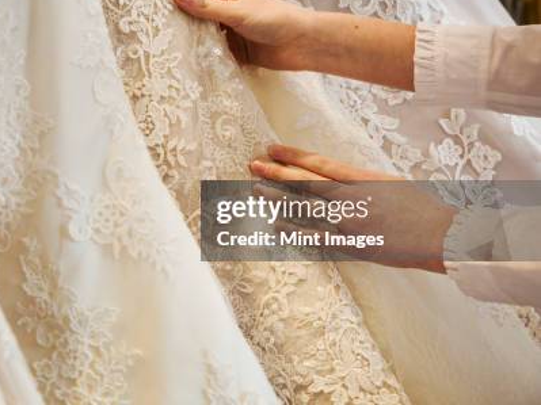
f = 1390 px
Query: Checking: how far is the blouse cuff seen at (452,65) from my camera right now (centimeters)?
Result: around 127.2 cm
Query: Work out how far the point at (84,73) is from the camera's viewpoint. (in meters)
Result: around 1.122 m
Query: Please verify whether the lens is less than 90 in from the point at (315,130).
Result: yes
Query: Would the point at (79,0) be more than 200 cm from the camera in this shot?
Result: no
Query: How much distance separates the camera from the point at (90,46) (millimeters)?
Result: around 1128 mm
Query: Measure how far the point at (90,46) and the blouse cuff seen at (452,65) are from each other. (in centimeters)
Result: around 35.7 cm
